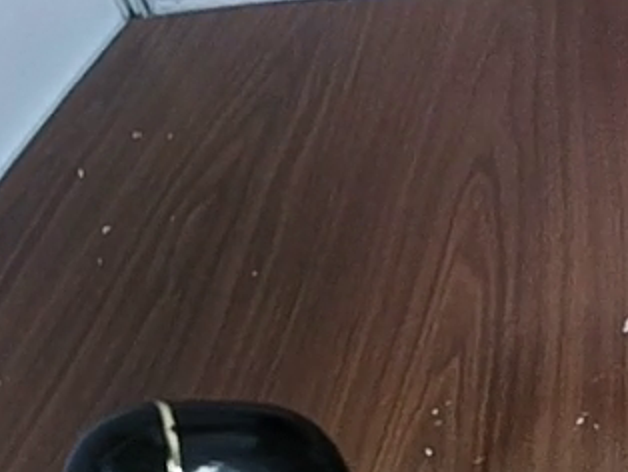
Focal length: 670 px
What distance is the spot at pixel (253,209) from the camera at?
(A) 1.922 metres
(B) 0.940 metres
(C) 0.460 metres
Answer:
(C) 0.460 metres
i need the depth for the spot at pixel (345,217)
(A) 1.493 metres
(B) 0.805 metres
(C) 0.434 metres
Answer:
(C) 0.434 metres
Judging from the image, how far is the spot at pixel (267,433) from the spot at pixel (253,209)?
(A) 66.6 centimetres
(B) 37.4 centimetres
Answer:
(B) 37.4 centimetres
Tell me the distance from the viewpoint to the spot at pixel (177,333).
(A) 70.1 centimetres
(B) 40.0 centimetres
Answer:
(B) 40.0 centimetres
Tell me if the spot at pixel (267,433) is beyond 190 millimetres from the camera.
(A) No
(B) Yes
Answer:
(A) No
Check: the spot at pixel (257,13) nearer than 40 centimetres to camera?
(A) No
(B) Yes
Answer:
(A) No
